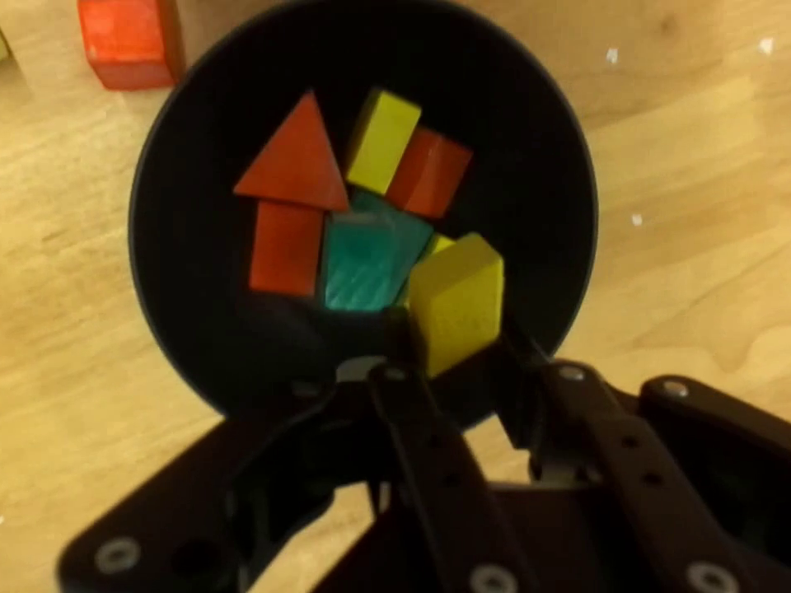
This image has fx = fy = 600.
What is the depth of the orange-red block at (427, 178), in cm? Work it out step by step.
True size: about 3.4 cm
Edges: (412, 213), (445, 137)
Size in pixels = sqrt((445 - 412)^2 + (213 - 137)^2) = 83 px
Depth = focal length * true size / size in pixels = 600 * 3.4 / 83 = 24.6 cm
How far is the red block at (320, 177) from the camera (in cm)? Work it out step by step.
True size: about 3.6 cm
Edges: (270, 140), (347, 197)
Size in pixels = sqrt((347 - 270)^2 + (197 - 140)^2) = 96 px
Depth = focal length * true size / size in pixels = 600 * 3.6 / 96 = 22.5 cm
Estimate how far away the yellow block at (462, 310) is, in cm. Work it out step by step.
True size: about 2.6 cm
Edges: (448, 248), (473, 353)
Size in pixels = sqrt((473 - 448)^2 + (353 - 248)^2) = 108 px
Depth = focal length * true size / size in pixels = 600 * 2.6 / 108 = 14.4 cm
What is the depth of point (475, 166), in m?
0.264
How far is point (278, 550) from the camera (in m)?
0.111
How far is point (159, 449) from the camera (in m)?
0.309
